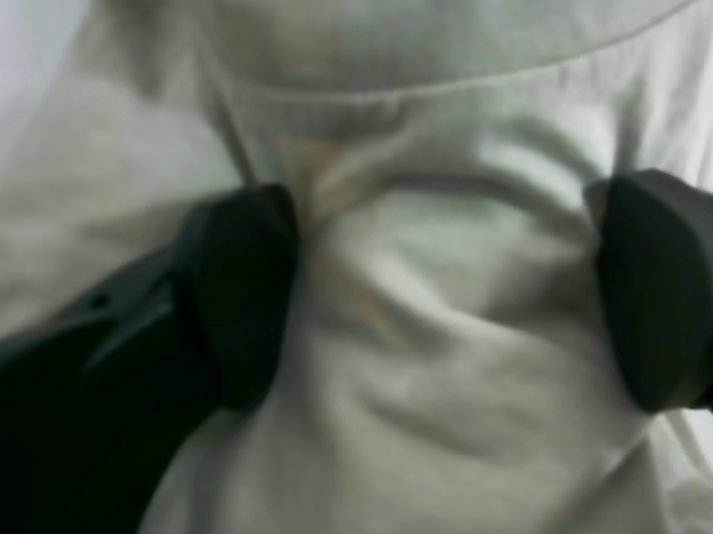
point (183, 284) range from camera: 3.2in
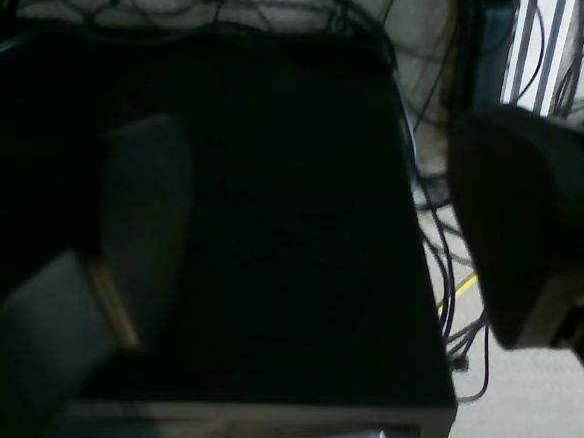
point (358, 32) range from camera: 24.6in
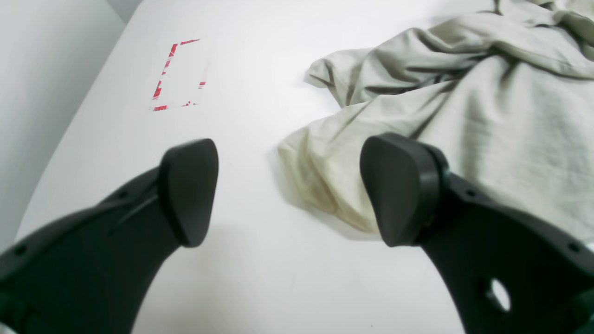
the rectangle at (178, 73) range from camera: 13.9in
